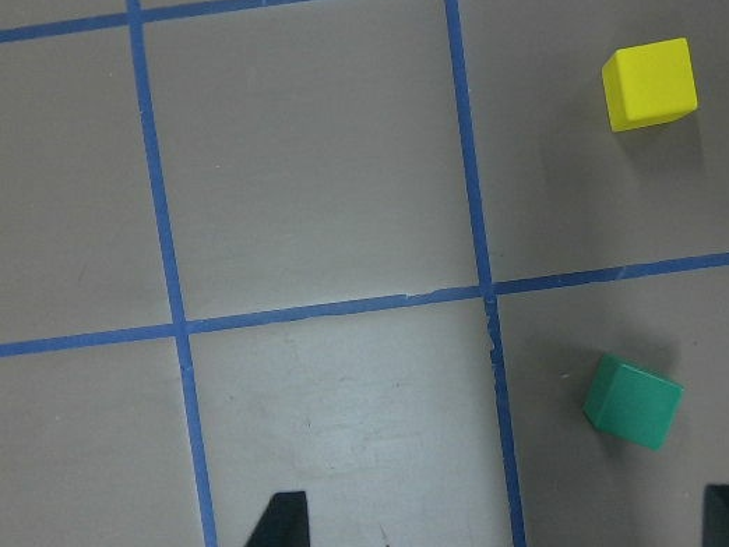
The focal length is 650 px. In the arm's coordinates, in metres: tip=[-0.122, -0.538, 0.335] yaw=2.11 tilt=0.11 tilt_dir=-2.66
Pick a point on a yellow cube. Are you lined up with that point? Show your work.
Yellow cube: at (647, 78)
Spot straight below the gripper: (468, 343)
Gap right in the image ≈ 0.125 m
Gap up in the image ≈ 0.186 m
Image right, in the arm's axes = (cos(yaw), sin(yaw)) = (cos(2.11), sin(2.11)) = (-0.513, 0.858)
Image up, in the arm's axes = (-sin(yaw), cos(yaw)) = (-0.858, -0.513)
Move = gap right * image right + gap up * image up = 0.125 * (-0.513, 0.858) + 0.186 * (-0.858, -0.513) = (-0.224, 0.012) m
Target = tip + move = (-0.122, -0.538) + (-0.224, 0.012) = (-0.346, -0.526) m
Length of the move = sqrt((-0.224)^2 + 0.012^2) = 0.224 m
Lined up (within 0.02 m)? 0.224 >= 0.02, so no
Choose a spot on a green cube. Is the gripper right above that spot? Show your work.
Green cube: at (631, 401)
Spot straight below the gripper: (468, 343)
Gap right in the image ≈ 0.113 m
Gap up in the image ≈ -0.037 m
Image right, in the arm's axes = (cos(yaw), sin(yaw)) = (cos(2.11), sin(2.11)) = (-0.513, 0.858)
Image up, in the arm's axes = (-sin(yaw), cos(yaw)) = (-0.858, -0.513)
Move = gap right * image right + gap up * image up = 0.113 * (-0.513, 0.858) + (-0.037) * (-0.858, -0.513) = (-0.026, 0.116) m
Target = tip + move = (-0.122, -0.538) + (-0.026, 0.116) = (-0.148, -0.422) m
Length of the move = sqrt((-0.026)^2 + 0.116^2) = 0.119 m
Lined up (within 0.02 m)? 0.119 >= 0.02, so no
